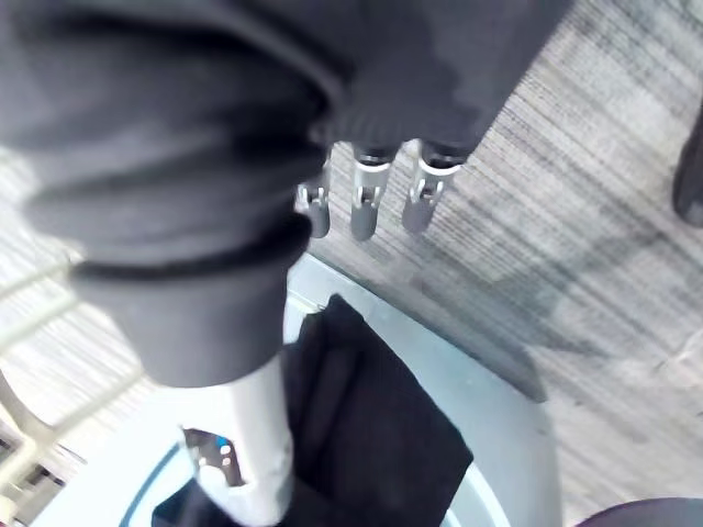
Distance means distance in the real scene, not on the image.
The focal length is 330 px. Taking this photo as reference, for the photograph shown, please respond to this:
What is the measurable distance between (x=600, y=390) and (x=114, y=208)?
0.734m

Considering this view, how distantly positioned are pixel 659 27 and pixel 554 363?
476mm

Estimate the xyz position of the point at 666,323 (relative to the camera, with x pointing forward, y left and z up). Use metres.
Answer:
(0.456, -0.456, -0.065)

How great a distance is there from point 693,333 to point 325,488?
0.582 meters

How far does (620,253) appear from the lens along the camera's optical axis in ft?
1.408

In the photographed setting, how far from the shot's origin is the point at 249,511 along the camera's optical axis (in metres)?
0.087

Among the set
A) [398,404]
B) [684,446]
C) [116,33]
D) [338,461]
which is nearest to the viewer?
[116,33]

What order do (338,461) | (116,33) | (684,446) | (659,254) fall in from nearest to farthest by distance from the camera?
(116,33) → (338,461) → (659,254) → (684,446)

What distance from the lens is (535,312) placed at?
52.5 cm

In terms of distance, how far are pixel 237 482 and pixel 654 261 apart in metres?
0.549

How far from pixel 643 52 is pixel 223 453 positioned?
48.3cm

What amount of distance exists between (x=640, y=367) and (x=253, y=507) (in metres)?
0.652

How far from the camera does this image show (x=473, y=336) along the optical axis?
599 mm

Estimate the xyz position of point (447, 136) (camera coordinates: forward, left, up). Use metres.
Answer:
(0.079, -0.025, 0.034)

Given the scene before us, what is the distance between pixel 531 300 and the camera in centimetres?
51.6

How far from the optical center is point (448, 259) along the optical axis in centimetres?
53.0

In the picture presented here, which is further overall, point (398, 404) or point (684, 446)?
point (684, 446)

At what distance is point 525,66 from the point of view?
67 mm

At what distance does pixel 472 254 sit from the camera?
1.668 feet

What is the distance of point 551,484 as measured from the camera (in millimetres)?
494

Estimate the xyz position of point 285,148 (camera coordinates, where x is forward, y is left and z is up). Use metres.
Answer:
(0.048, 0.008, 0.019)

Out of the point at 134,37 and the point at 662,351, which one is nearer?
the point at 134,37

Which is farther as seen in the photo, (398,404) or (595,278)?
(595,278)
